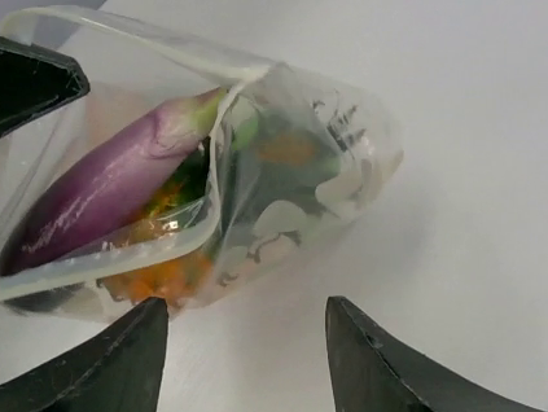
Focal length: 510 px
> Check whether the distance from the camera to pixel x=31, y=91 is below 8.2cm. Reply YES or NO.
NO.
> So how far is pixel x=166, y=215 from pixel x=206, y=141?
4.4cm.
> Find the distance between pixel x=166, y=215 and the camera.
25.8cm.
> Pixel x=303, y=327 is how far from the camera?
42.7cm.
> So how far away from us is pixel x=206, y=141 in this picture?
24.5cm.
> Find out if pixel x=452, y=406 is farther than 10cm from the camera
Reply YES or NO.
NO.
